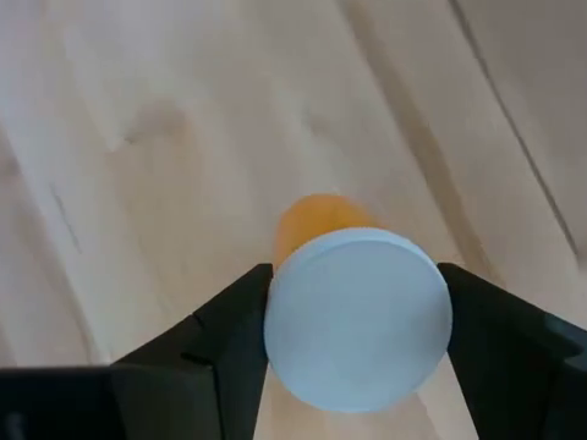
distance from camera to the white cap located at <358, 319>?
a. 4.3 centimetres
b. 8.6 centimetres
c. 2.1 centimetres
b
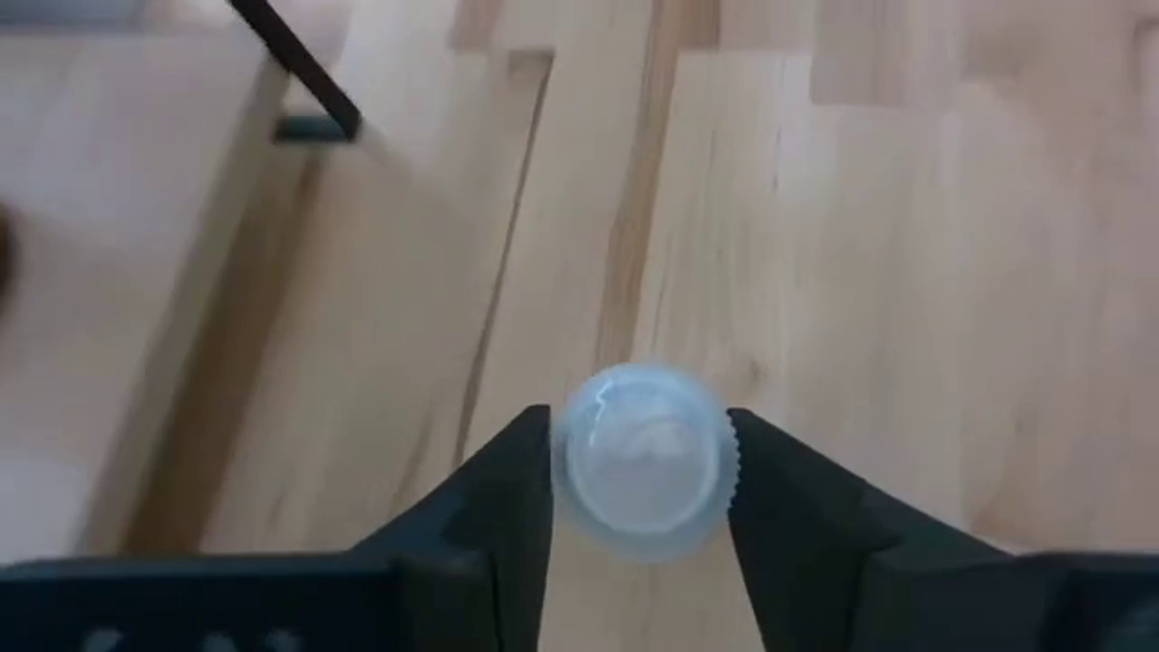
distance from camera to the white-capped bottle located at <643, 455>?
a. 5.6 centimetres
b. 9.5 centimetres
b
